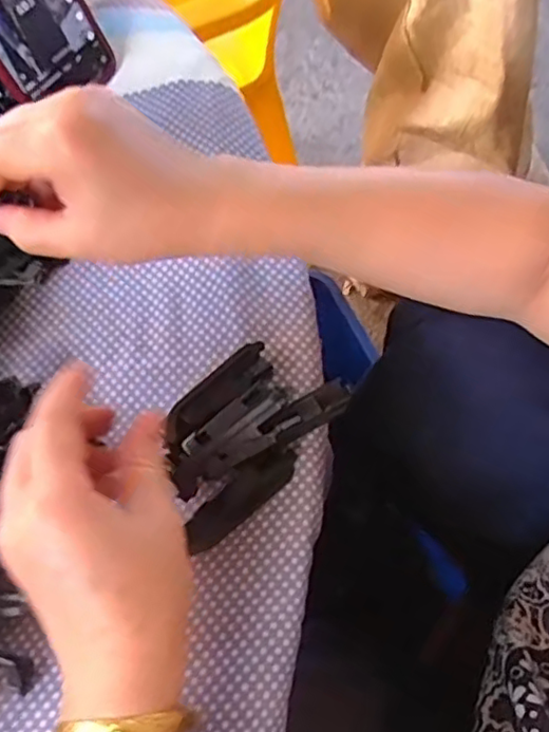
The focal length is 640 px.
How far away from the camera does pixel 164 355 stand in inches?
14.78

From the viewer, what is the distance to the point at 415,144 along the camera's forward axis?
1.06 metres

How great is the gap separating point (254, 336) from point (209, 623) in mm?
161

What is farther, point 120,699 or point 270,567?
point 270,567

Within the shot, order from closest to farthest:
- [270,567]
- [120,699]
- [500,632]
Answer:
1. [120,699]
2. [270,567]
3. [500,632]

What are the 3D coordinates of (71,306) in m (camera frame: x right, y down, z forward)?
(-0.121, -0.032, 0.396)

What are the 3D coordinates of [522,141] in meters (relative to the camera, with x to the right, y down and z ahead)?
(0.377, -0.333, 1.006)

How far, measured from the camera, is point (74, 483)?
244 mm

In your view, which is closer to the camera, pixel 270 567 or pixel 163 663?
pixel 163 663

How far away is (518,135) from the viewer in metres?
0.96

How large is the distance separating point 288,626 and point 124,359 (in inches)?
7.00

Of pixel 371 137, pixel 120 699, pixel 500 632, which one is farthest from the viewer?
pixel 371 137

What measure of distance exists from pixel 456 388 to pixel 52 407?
284 mm

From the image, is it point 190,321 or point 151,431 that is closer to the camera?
point 151,431

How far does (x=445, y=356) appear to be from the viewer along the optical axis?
1.433 ft

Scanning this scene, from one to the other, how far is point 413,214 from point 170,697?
265mm

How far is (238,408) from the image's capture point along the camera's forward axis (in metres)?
0.34

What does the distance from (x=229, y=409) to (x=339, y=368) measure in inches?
21.97

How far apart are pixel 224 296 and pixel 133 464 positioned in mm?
146

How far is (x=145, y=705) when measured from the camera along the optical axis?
0.23 metres

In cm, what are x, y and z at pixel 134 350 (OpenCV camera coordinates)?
(-8.0, -0.6, 37.9)

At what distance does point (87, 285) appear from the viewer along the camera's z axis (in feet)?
1.31

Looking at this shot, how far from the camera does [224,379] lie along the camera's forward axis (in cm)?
34.6
